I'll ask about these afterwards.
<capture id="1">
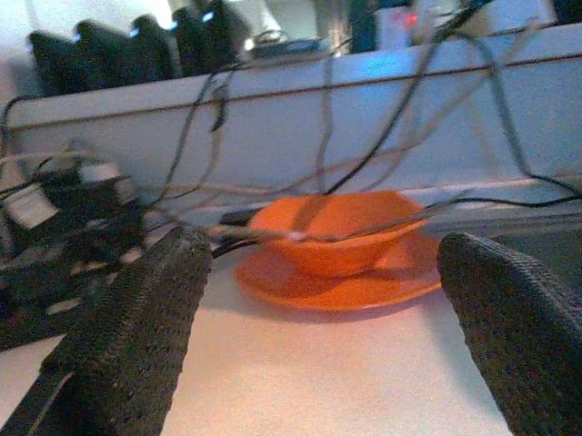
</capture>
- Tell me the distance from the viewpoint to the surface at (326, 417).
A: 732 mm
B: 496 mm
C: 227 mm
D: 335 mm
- C
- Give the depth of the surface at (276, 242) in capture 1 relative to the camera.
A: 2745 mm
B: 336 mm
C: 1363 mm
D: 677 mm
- B
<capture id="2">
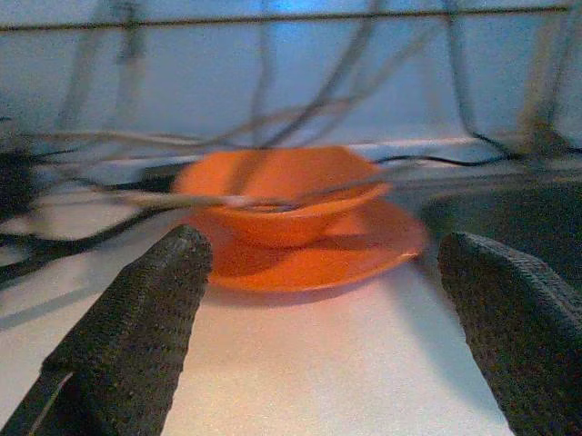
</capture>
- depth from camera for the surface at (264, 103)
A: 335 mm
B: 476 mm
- B
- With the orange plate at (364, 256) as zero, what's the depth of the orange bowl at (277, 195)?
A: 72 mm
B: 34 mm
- A
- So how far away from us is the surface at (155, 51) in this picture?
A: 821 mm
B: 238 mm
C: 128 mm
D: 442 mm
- D
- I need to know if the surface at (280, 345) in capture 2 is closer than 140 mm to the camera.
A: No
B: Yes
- A
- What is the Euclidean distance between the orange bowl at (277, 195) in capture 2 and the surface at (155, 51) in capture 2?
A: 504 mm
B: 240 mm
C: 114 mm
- B
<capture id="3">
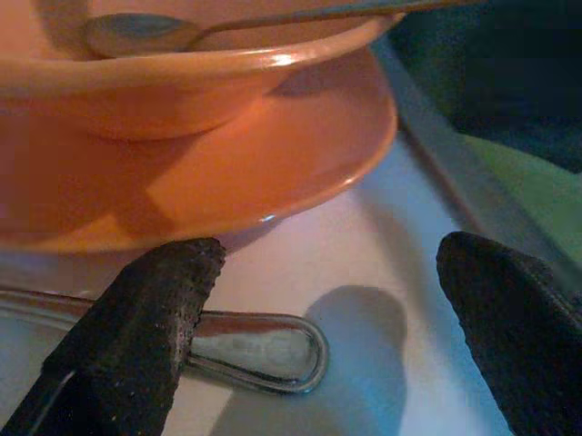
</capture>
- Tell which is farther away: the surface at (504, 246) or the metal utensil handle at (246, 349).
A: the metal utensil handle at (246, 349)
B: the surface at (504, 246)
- A
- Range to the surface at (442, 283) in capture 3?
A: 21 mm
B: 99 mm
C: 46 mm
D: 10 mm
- B
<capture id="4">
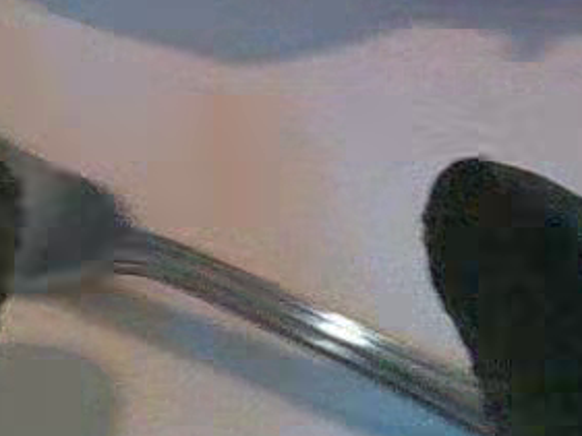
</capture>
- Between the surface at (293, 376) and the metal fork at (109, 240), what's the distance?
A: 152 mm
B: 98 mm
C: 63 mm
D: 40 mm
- D
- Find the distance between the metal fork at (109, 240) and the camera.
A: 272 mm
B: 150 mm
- B
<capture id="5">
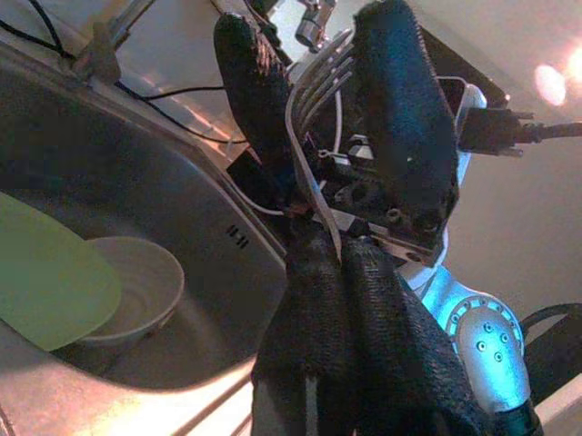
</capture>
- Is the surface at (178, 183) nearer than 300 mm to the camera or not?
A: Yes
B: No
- B
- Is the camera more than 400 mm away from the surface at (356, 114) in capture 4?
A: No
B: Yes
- A
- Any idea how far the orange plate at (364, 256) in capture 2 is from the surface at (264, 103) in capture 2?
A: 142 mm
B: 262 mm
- B
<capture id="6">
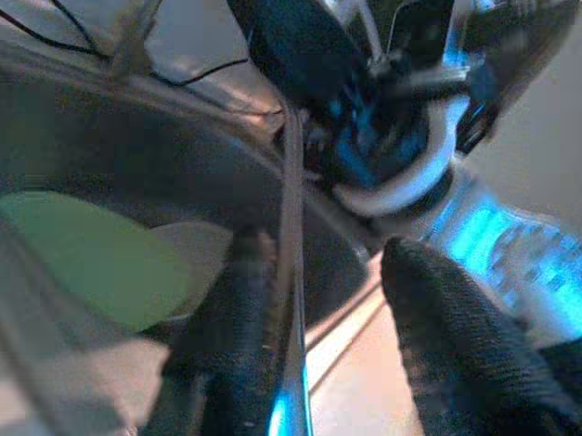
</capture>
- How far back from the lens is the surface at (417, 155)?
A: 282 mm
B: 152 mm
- B
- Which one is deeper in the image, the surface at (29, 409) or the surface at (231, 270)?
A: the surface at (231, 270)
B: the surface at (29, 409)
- B
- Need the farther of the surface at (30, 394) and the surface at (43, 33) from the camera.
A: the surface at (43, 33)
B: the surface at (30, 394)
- A
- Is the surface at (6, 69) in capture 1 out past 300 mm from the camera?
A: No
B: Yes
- B
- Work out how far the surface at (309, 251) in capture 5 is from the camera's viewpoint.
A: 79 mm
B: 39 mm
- A
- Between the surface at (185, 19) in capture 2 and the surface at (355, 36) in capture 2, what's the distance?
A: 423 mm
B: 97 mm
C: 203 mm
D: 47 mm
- C
